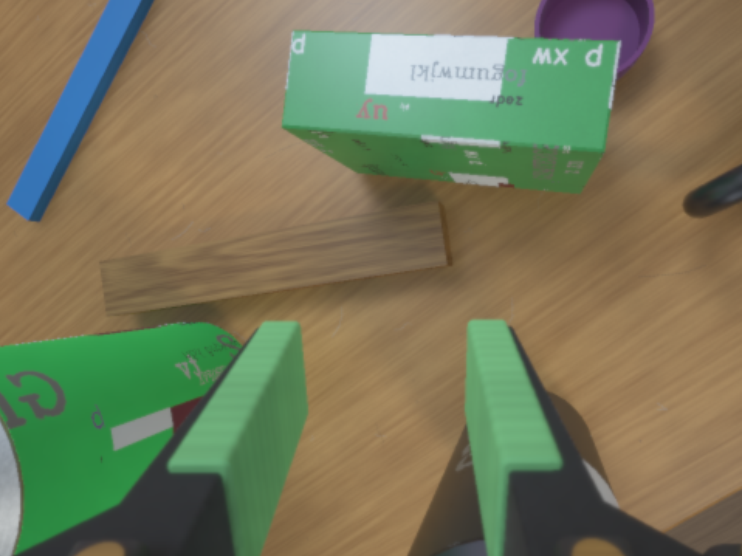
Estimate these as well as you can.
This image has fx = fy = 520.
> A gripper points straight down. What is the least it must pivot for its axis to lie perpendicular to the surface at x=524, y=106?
0°
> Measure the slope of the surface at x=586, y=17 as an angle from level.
0°
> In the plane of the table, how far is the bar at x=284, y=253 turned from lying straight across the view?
8°
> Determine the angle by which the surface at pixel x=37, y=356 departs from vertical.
0°
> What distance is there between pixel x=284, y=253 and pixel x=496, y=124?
0.113 m
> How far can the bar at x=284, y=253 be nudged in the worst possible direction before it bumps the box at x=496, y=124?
0.010 m
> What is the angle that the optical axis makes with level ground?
73°
